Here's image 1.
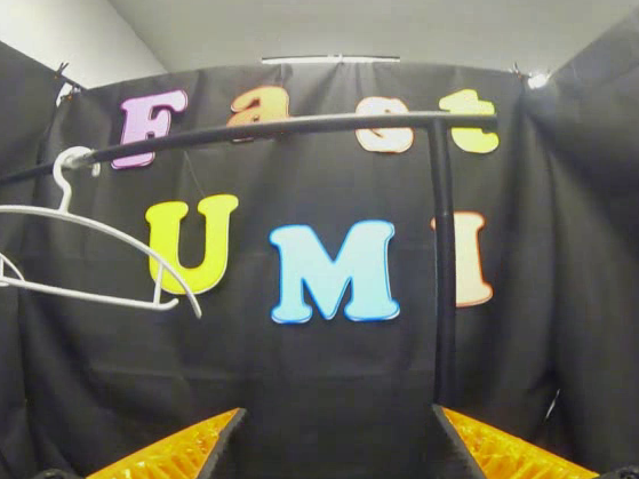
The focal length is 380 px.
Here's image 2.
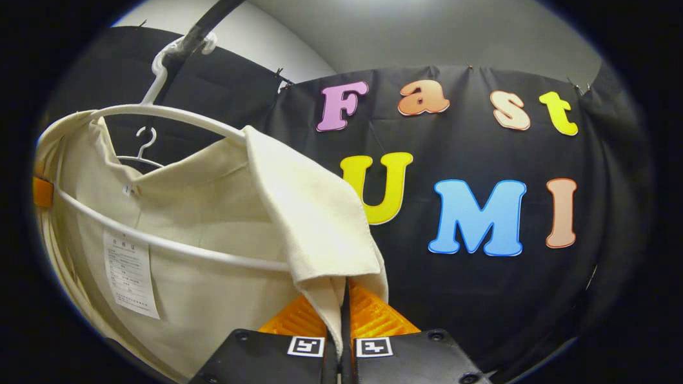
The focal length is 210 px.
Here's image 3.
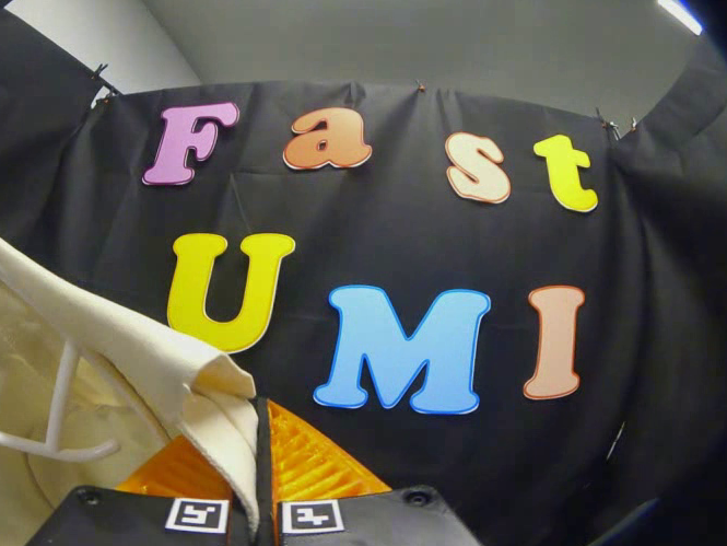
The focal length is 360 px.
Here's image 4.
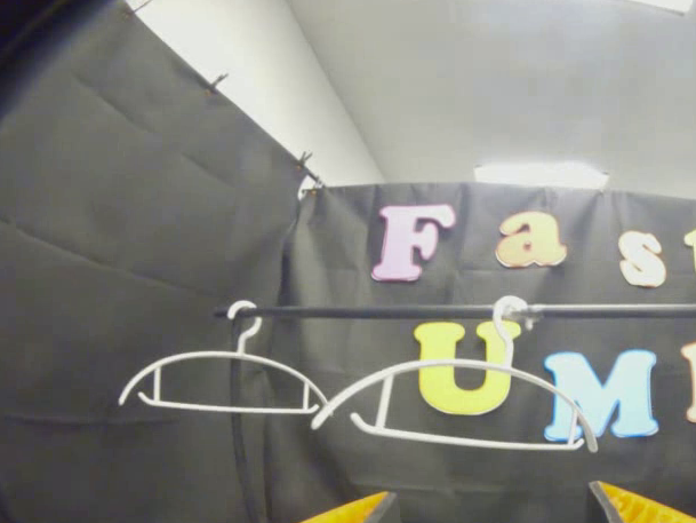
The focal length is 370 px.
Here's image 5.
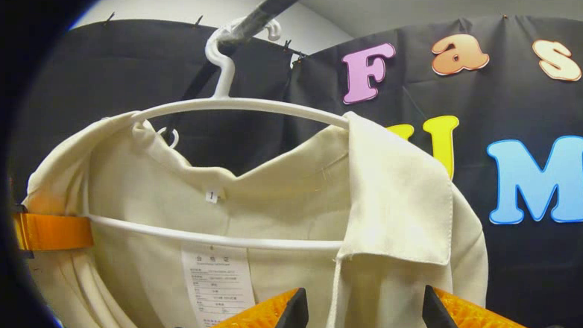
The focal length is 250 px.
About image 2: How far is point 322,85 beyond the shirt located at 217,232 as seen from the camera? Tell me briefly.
Estimated 898 mm.
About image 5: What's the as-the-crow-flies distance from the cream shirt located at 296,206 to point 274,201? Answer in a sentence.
It comes to 20 mm.
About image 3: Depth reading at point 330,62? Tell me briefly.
Depth: 2166 mm.
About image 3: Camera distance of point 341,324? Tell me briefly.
693 mm.
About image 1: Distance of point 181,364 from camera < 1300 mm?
Yep.
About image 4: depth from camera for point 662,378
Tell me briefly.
Estimated at 753 mm.
